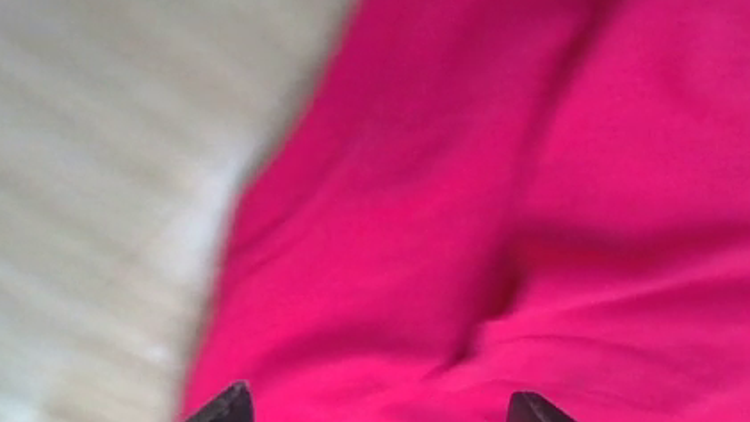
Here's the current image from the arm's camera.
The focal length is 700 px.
- distance from fingertips to the cloth at x=622, y=161: 13 centimetres.
